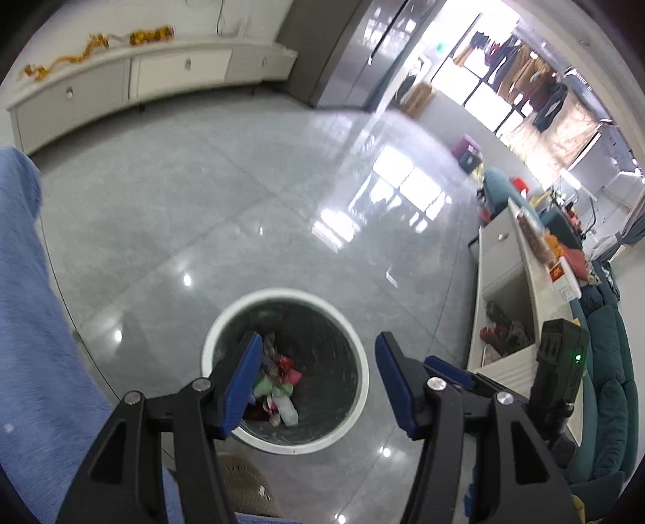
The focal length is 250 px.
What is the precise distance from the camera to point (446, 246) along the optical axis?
120.4cm

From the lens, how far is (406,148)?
1.859m

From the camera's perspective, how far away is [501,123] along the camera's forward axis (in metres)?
2.243

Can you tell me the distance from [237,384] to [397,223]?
1.137 m

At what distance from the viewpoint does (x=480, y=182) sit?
253.7 centimetres

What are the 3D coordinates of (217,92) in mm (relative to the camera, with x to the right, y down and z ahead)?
(-664, -1181, 1205)

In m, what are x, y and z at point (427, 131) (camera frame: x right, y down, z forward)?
(1.540, -1.981, 2.838)

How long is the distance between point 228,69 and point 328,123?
2.538 feet

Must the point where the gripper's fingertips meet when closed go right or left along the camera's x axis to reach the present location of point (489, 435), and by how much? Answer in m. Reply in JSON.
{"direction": "right", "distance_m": 0.055}

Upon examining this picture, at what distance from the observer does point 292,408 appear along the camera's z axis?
1.374ft

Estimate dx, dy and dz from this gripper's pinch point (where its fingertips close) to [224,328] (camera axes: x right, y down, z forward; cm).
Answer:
(-13.0, 4.3, 18.5)

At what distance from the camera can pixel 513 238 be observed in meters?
0.832

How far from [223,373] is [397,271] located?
0.905 meters

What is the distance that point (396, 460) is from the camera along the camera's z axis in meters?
0.519

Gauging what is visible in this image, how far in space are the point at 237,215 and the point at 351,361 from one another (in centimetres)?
59.5

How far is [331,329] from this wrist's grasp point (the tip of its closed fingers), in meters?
0.281

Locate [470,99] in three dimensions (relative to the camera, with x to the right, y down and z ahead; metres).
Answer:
(2.099, -2.393, 2.313)

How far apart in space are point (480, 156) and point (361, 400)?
10.329 ft

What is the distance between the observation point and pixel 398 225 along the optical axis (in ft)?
3.605

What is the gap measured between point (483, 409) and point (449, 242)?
138.4cm

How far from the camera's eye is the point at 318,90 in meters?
1.385

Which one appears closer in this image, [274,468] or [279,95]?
[274,468]

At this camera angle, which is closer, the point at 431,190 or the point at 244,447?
the point at 244,447

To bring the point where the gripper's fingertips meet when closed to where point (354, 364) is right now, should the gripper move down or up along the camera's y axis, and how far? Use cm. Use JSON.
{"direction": "down", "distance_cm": 11.1}

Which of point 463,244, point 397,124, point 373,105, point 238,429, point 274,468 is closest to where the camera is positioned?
point 238,429

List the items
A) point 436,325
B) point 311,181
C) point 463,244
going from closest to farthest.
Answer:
point 436,325 < point 311,181 < point 463,244

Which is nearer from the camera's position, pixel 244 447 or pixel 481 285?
pixel 244 447
